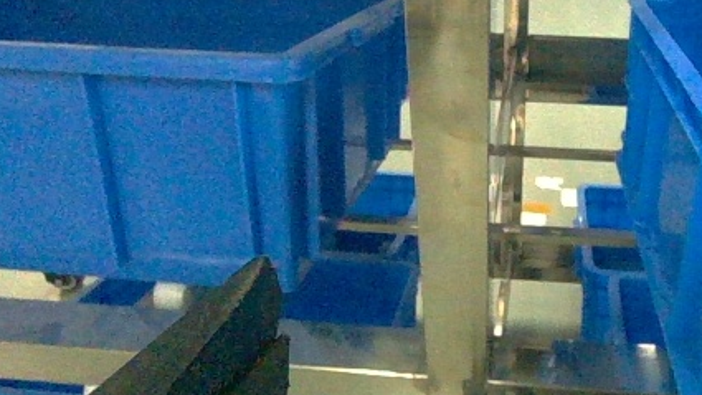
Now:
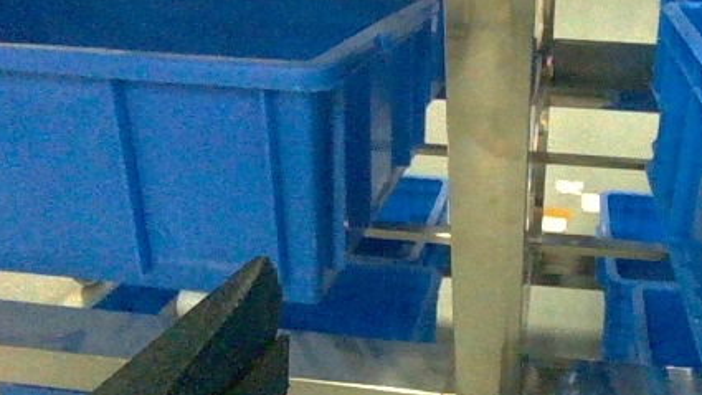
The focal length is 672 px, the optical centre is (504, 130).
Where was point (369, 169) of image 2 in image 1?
[343, 161]
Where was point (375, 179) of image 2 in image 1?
[350, 172]
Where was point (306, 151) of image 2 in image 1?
[278, 142]
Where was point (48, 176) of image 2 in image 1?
[23, 171]
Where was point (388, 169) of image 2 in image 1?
[364, 164]
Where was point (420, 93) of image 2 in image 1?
[394, 89]
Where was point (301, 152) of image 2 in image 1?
[274, 144]
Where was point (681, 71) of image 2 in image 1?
[645, 62]
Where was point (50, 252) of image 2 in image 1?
[25, 247]
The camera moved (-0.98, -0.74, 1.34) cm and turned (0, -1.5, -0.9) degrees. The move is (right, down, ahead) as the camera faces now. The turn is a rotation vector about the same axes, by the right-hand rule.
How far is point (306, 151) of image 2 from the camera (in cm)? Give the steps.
In image 1: (278, 142)
Lens distortion: small
With the camera's turn undone = (278, 142) rotated by (0, 1.5, 0.9) degrees = (297, 139)
Shift in y = 139 - 151 = -12 px
Pixels from centre = 139 - 130 = 9 px
Depth = (focal length × move down - pixels from centre × move ahead) / shift = (672 × (-0.74) - 9 × 1.34) / (-12) = (-497.28 - 12.06) / (-12) = -509.34 / (-12) = 42.4 cm
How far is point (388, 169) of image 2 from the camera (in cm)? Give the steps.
In image 1: (364, 164)
Lens distortion: small
With the camera's turn undone = (364, 164) rotated by (0, 1.5, 0.9) degrees = (382, 162)
Shift in y = 162 - 169 = -7 px, too small to triangulate
Depth ≈ 60.6 cm
